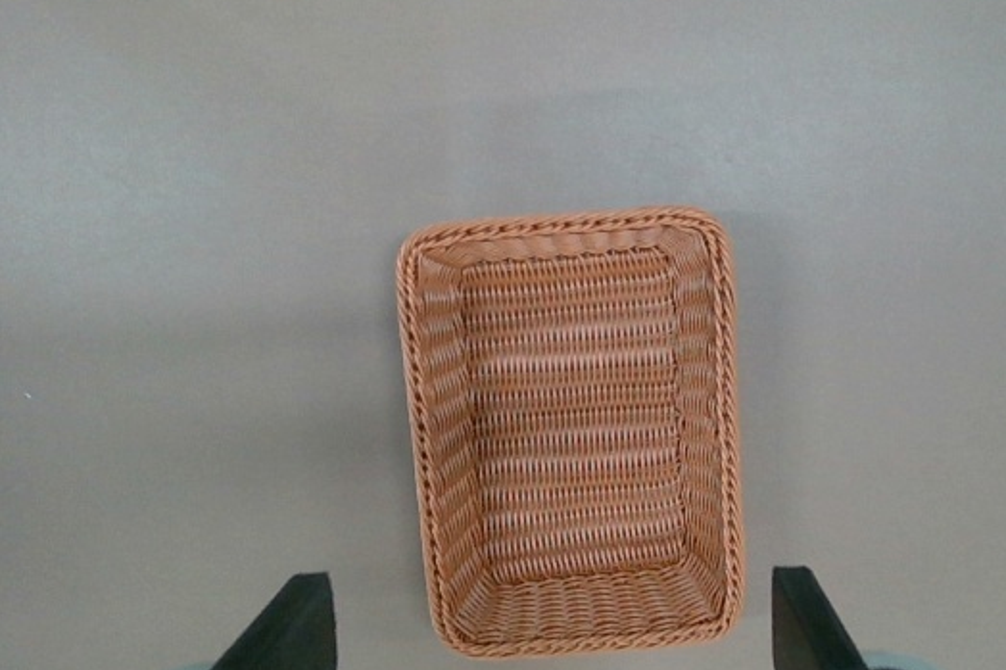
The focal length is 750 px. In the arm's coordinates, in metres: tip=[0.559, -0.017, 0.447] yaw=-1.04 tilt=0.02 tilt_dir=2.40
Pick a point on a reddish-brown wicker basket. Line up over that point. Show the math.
Reddish-brown wicker basket: at (571, 338)
Spot straight below the gripper: (594, 319)
Gap right in the image ~ -0.019 m
Gap up in the image ~ -0.014 m
Image right, in the arm's axes = (cos(yaw), sin(yaw)) = (cos(-1.04), sin(-1.04)) = (0.506, -0.862)
Image up, in the arm's axes = (-sin(yaw), cos(yaw)) = (0.862, 0.506)
Move = gap right * image right + gap up * image up = -0.019 * (0.506, -0.862) + (-0.014) * (0.862, 0.506) = (-0.022, 0.009) m
Target = tip + move = (0.559, -0.017) + (-0.022, 0.009) = (0.537, -0.008) m
Length of the move = sqrt((-0.022)**2 + 0.009**2) = 0.024 m
Lined up before moving (within 0.02 m)? 0.024 >= 0.02, so no
